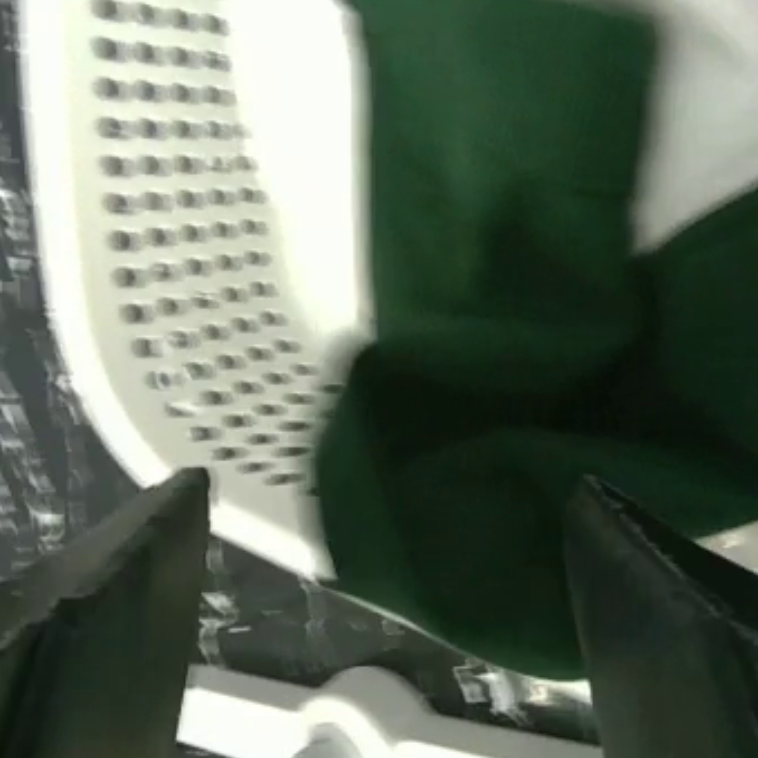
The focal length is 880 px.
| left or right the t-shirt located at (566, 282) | right |
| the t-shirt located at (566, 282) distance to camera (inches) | 5.8 |
